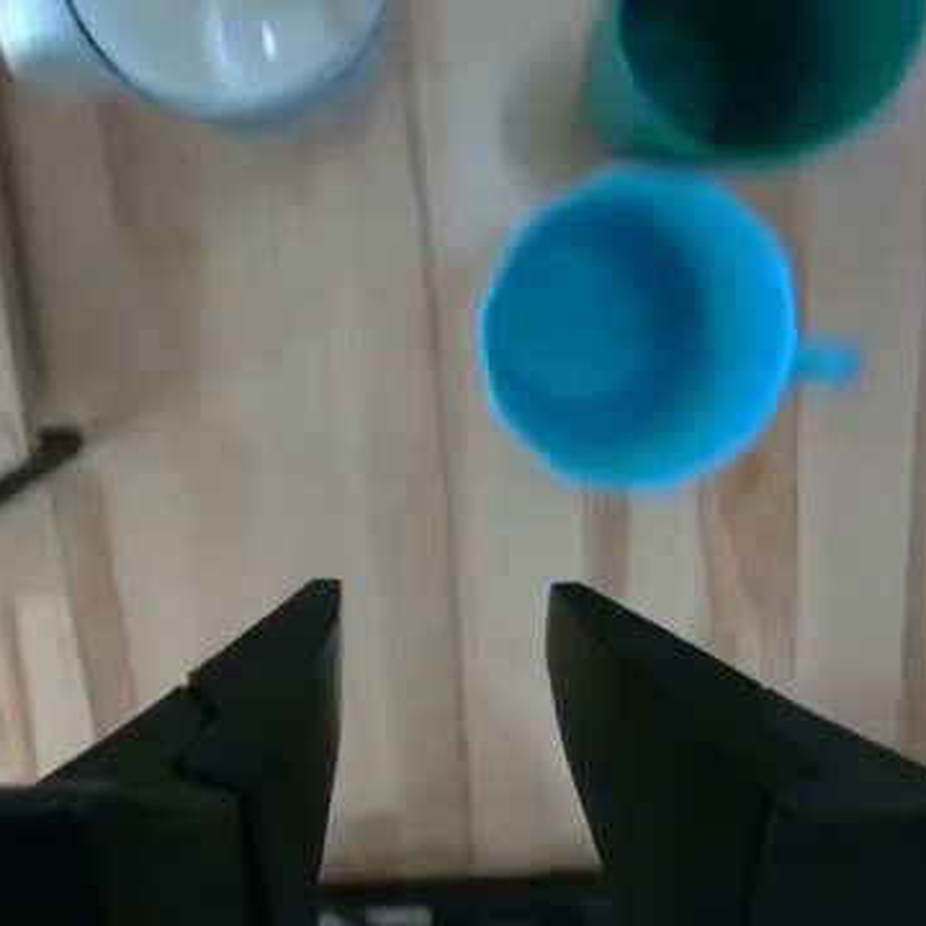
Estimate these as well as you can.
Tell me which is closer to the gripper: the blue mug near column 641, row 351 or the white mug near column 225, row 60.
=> The white mug
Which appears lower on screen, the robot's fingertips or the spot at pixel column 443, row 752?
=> The spot at pixel column 443, row 752
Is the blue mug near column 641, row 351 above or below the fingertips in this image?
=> Above
